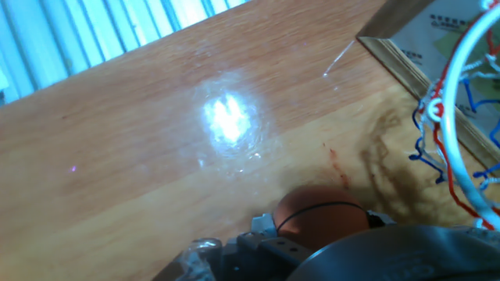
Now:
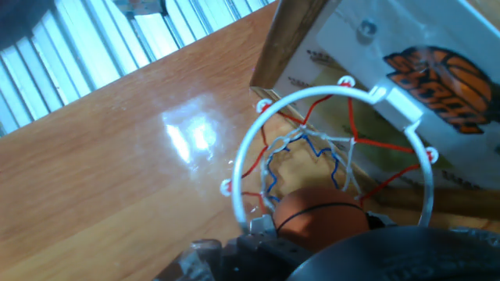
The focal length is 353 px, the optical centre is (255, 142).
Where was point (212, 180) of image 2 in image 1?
[304, 144]
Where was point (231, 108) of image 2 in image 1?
[332, 62]
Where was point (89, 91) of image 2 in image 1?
[171, 31]
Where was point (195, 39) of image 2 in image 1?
out of view
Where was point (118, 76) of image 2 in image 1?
[205, 16]
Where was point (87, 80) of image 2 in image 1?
[169, 18]
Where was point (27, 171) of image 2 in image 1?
[96, 117]
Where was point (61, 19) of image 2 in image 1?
out of view
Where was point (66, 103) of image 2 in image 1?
[144, 43]
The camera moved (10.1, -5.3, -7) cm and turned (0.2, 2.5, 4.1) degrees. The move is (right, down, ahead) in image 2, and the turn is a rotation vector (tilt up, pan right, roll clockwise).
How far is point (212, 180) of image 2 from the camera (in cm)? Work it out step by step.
Same point in image 1: (304, 144)
Lens distortion: small
Without the rotation = (304, 144) rotated by (-0.2, -2.5, -4.1) degrees = (288, 142)
Parallax in x = 288 - 212 = 76 px
Pixels from centre = 288 - 255 = 33 px
Depth = (focal length * move right - pixels from centre * move ahead) / parallax = (353 * 10.1 - 33 * (-7)) / 76 = (3565.3 - (-231)) / 76 = 3796.3 / 76 = 50.0 cm
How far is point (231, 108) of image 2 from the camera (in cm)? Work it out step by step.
Same point in image 1: (332, 62)
Lens distortion: small
Without the rotation = (332, 62) rotated by (-0.2, -2.5, -4.1) degrees = (310, 59)
Parallax in x = 310 - 231 = 79 px
Pixels from centre = 310 - 255 = 55 px
Depth = (focal length * move right - pixels from centre * move ahead) / parallax = (353 * 10.1 - 55 * (-7)) / 79 = (3565.3 - (-385)) / 79 = 3950.3 / 79 = 50.0 cm
